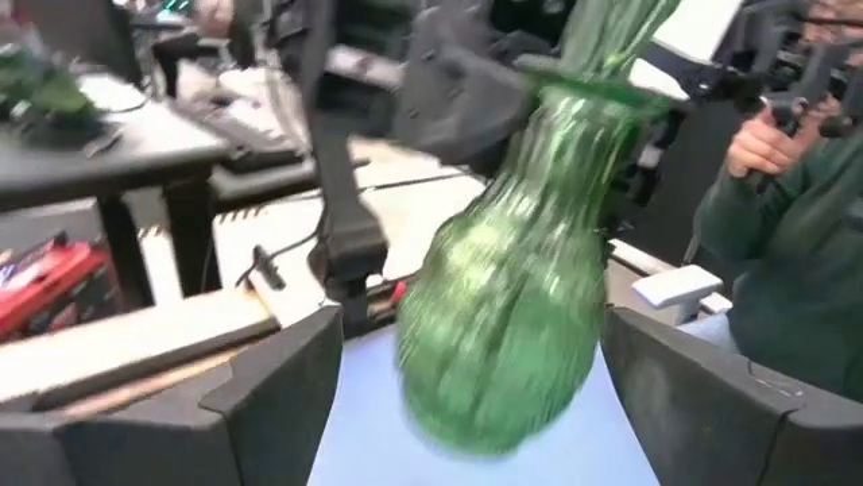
Is the green vase at (502, 309) beyond where the jaws end up after a 0.9 inches advance along their pointing direction? True or false? false
Sideways, where's the green vase at (502, 309) compared to the fingertips? 0.3 inches right
